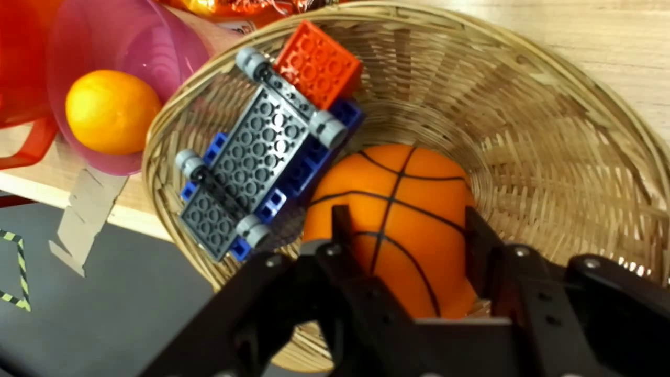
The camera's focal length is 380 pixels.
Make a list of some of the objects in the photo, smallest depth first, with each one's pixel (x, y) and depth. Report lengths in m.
toy brick car: [247, 192], 0.161 m
wicker basket: [556, 162], 0.170 m
orange fruit: [112, 112], 0.232 m
red plastic cup: [25, 25], 0.244 m
pink plastic cup: [142, 39], 0.267 m

